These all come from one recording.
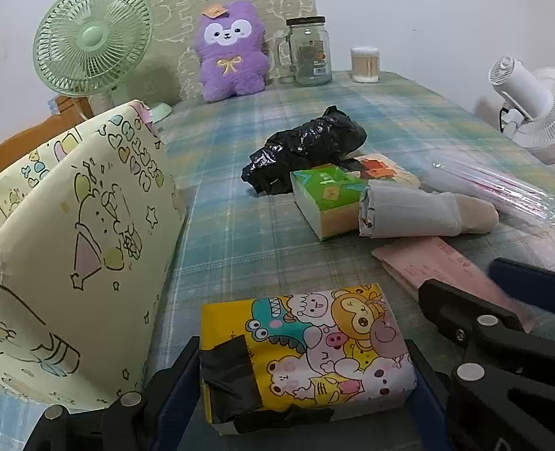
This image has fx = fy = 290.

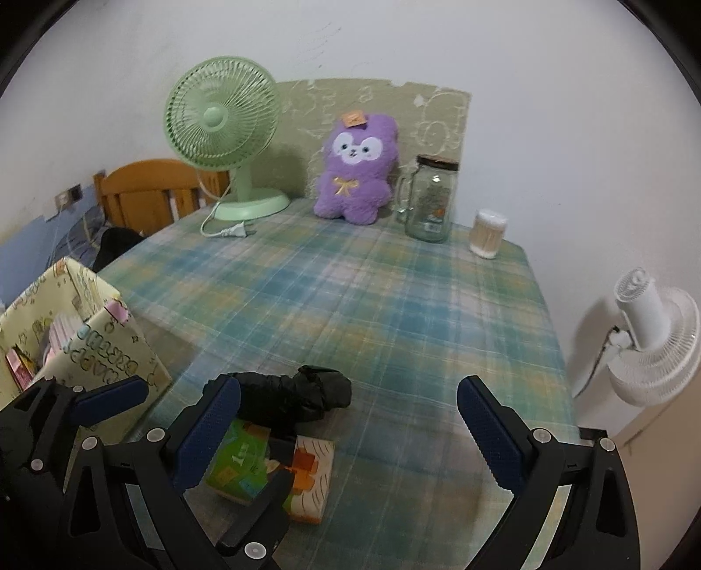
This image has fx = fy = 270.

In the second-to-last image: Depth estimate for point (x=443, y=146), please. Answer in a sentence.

Relative to the camera, point (x=443, y=146) sits at a depth of 10.0 inches.

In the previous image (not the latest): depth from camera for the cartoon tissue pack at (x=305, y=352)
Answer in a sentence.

The photo places the cartoon tissue pack at (x=305, y=352) at a depth of 3.7 inches.

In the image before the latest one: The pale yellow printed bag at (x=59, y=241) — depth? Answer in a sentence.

Measured from the camera, the pale yellow printed bag at (x=59, y=241) is 3.2 inches away.

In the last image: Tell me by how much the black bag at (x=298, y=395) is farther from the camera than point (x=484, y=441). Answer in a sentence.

The depth offset of the black bag at (x=298, y=395) relative to point (x=484, y=441) is 3.0 inches.

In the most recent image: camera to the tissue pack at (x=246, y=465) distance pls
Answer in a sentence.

Seen from the camera, the tissue pack at (x=246, y=465) lies at a depth of 5.2 inches.

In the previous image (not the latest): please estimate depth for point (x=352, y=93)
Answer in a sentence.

The estimated depth of point (x=352, y=93) from the camera is 17.1 inches.

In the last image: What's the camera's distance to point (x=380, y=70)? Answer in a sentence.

The depth of point (x=380, y=70) is 14.6 inches.

